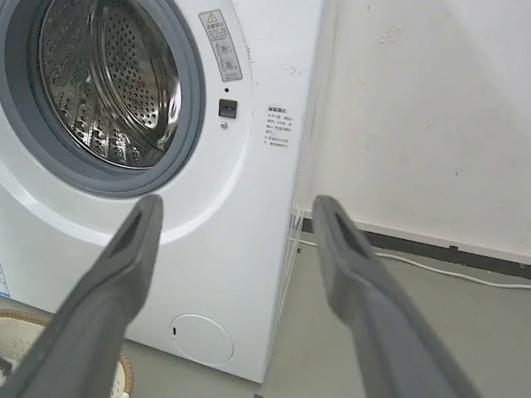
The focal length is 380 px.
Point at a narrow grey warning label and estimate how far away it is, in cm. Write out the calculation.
Position in the image: (214, 24)
Edges: (210, 11), (234, 80)
Apparent size = √((234 - 210)² + (80 - 11)²) = 73 px
Actual size ≈ 7.9 cm
Distance from the camera = focal length · actual size / apparent size = 380 · 7.9 / 73 = 41.1 cm
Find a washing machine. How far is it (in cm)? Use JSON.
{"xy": [73, 54], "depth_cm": 66.5}
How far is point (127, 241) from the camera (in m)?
0.09
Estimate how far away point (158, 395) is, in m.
0.62
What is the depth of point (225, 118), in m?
0.46
